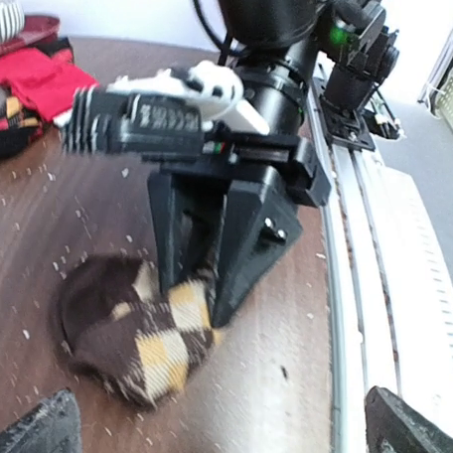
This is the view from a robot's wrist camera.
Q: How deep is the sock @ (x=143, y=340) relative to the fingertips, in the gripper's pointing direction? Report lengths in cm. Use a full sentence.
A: Only counting the approach direction, the sock @ (x=143, y=340) is forward of the fingertip plane by 4.7 cm.
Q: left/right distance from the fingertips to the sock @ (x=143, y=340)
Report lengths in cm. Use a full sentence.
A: The lateral shift required before the jaws line up with the sock @ (x=143, y=340) is 3.6 cm to the left.
